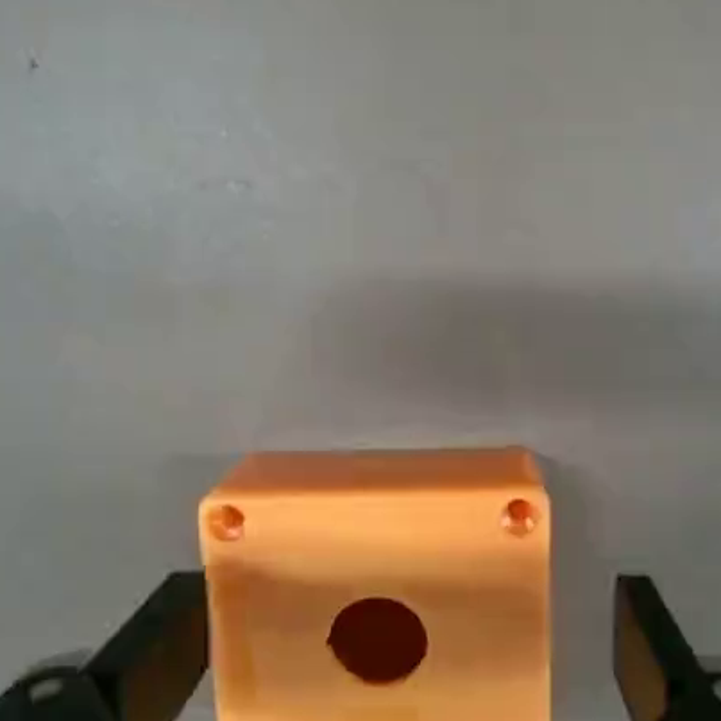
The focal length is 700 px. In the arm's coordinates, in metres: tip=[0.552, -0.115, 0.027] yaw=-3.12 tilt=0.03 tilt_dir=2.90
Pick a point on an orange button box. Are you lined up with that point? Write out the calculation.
Orange button box: at (378, 610)
Going straight down, the gripper lands at: (415, 585)
Gap right in the picture ≈ -0.008 m
Gap up in the picture ≈ -0.005 m
Picture right, in the arm's axes = (cos(yaw), sin(yaw)) = (cos(-3.12), sin(-3.12)) = (-1.000, -0.022)
Picture up, in the arm's axes = (-sin(yaw), cos(yaw)) = (0.022, -1.000)
Move = gap right × picture right + gap up × picture up = -0.008 × (-1.000, -0.022) + (-0.005) × (0.022, -1.000) = (0.008, 0.005) m
Target = tip + move = (0.552, -0.115) + (0.008, 0.005) = (0.560, -0.110) m
Distance to move = √(0.008² + 0.005²) = 0.009 m
Lined up (within 0.02 m)? 0.009 < 0.02, so yes
